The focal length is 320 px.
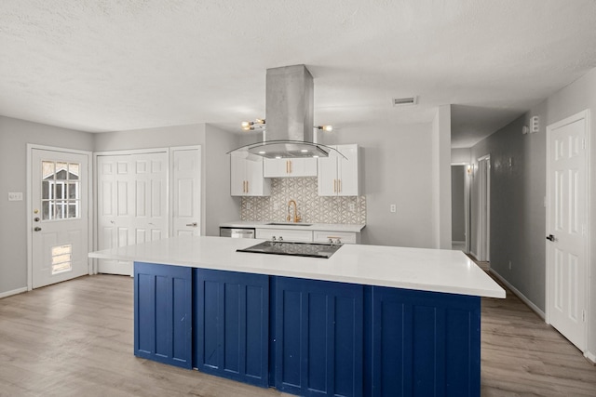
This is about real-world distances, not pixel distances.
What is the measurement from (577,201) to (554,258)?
0.74m

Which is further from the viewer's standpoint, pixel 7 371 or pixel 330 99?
pixel 330 99

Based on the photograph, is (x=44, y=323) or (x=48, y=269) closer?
(x=44, y=323)

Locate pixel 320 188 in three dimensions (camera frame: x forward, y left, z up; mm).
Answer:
(4824, -341, 153)

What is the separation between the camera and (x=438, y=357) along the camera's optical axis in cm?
187

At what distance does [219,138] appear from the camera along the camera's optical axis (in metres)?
5.06

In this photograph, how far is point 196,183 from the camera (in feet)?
15.9

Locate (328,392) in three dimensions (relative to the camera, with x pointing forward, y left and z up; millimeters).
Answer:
(2094, -197, -1264)

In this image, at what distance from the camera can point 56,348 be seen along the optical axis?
2.88m

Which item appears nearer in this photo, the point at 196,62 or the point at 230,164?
the point at 196,62

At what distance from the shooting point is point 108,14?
74.2 inches

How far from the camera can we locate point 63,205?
501 centimetres

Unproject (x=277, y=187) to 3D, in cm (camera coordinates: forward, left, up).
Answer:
(541, 34, 19)

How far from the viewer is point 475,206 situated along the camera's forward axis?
695cm

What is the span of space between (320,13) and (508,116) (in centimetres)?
367

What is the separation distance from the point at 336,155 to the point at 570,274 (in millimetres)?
2927

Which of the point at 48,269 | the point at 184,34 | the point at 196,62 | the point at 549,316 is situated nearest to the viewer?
the point at 184,34

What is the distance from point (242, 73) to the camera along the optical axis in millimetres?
2830

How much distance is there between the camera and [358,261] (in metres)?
2.26

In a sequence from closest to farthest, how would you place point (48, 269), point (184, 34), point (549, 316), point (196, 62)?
point (184, 34) < point (196, 62) < point (549, 316) < point (48, 269)

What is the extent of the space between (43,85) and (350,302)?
11.3 feet

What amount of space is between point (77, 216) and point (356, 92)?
15.7ft

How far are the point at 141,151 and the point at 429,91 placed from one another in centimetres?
427
